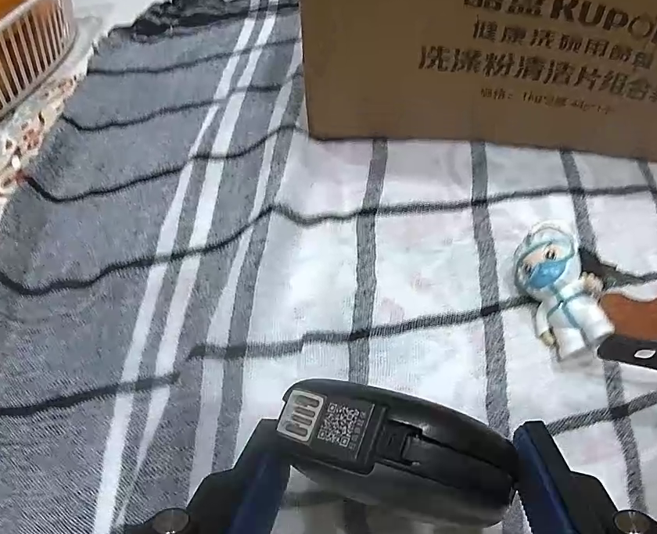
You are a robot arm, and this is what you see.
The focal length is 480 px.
quick q: point x=352, y=216 farther from cam than point x=460, y=356?
(A) Yes (B) No
(A) Yes
Compared with point x=95, y=428, is point x=530, y=69 closer to the camera?
(A) Yes (B) No
(B) No
Can you estimate how far point x=460, y=356 is from point x=352, y=216?
(A) 0.11 m (B) 0.08 m
(B) 0.08 m
